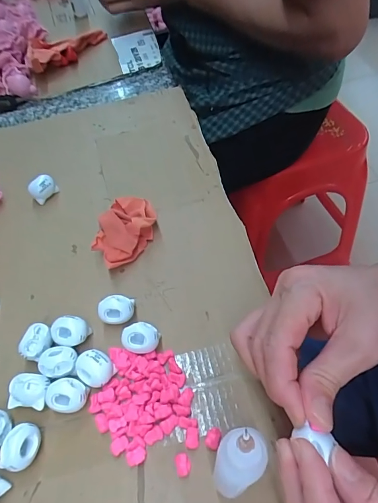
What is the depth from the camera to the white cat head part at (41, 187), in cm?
35.6
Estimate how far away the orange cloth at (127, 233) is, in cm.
31.2
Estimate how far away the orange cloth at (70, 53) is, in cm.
52.2
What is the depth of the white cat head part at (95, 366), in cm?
24.9
